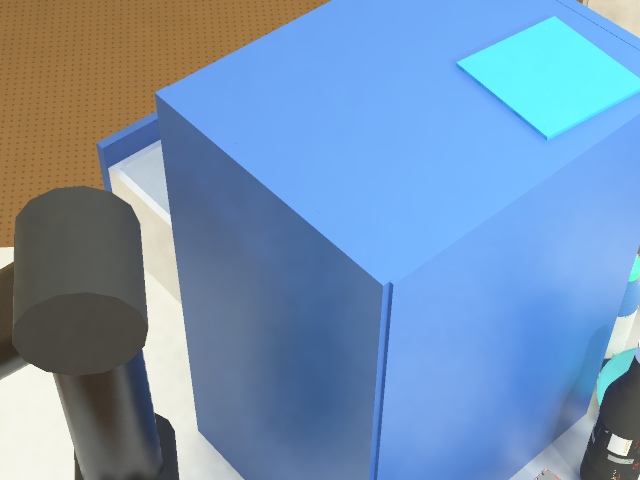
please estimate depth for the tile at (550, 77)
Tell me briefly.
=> Roughly 36.9 inches from the viewpoint.
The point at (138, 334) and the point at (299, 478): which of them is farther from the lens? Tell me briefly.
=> I think the point at (299, 478).
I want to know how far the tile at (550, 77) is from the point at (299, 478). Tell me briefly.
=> ~17.7 inches
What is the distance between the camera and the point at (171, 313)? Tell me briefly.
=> Roughly 55.0 inches.
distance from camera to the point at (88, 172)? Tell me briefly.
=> 110.0 inches or so.
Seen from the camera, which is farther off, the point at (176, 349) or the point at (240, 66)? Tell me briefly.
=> Farther: the point at (176, 349)
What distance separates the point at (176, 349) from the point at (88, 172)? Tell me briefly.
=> Approximately 59.5 inches.
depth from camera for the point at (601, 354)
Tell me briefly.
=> Its depth is about 47.9 inches.
